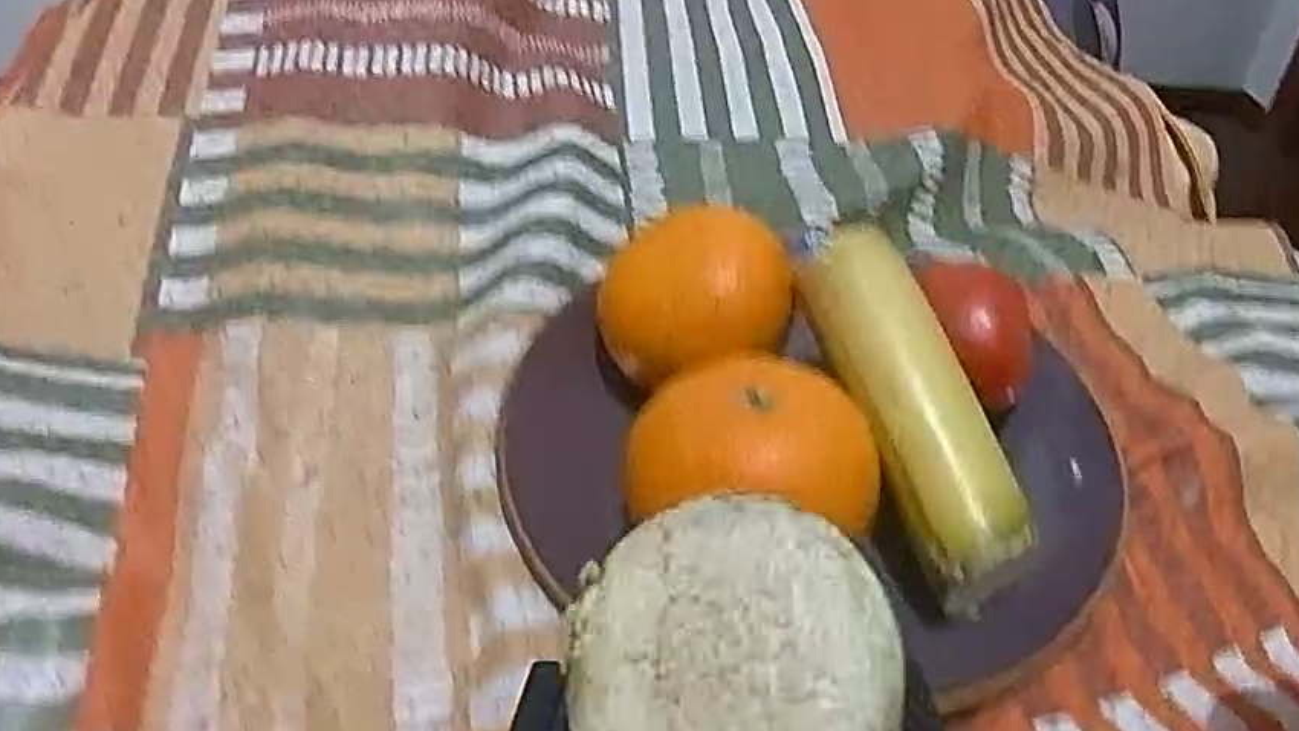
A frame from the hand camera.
1. To help someone find the long yellow fruit seen at [943, 464], should I tell them to look left of the small orange seen at [697, 285] in the image?
no
2. Someone sharing the camera's viewpoint is told to glance toward the striped patchwork cloth seen at [129, 568]. With 12 o'clock straight ahead, should they glance nearer 9 o'clock or 3 o'clock?
9 o'clock
3. Suppose wrapping paper unrolled sideways across the frame reached the small orange seen at [697, 285] first and the long yellow fruit seen at [943, 464] second. Which edge, right or left, did it start at?
left
4. Sweeping a ruler's edge top-to-bottom across the picture, which object does it meet first, the small orange seen at [697, 285] or the long yellow fruit seen at [943, 464]?
the small orange
